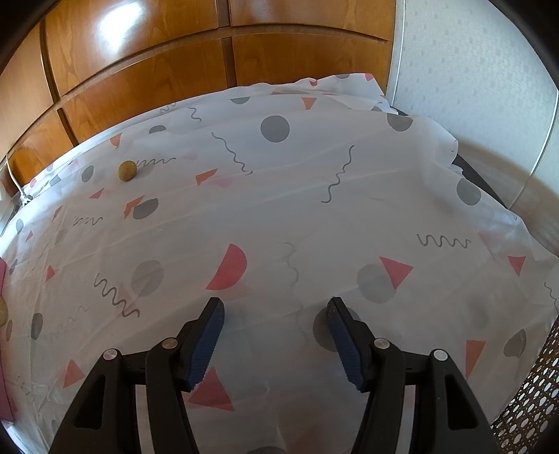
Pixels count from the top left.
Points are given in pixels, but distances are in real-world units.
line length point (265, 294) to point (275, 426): 3.2in
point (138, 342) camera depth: 4.3in
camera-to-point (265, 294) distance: 5.1in
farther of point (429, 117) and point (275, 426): point (429, 117)
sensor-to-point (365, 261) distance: 5.6in
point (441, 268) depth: 5.2in
